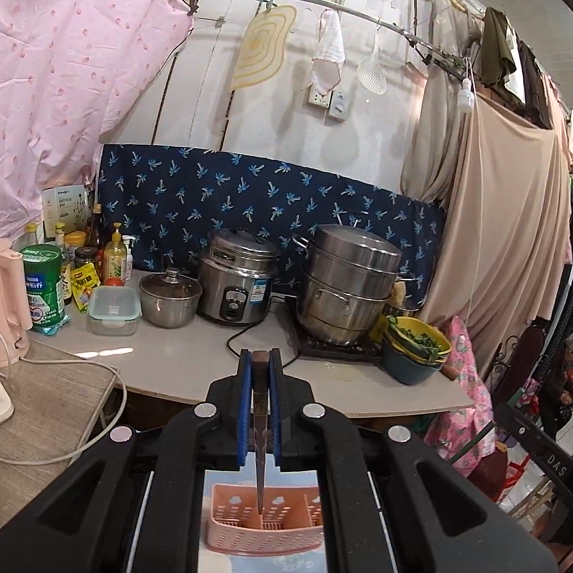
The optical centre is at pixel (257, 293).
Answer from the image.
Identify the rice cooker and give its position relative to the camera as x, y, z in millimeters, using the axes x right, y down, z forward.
(-63, -52, 774)
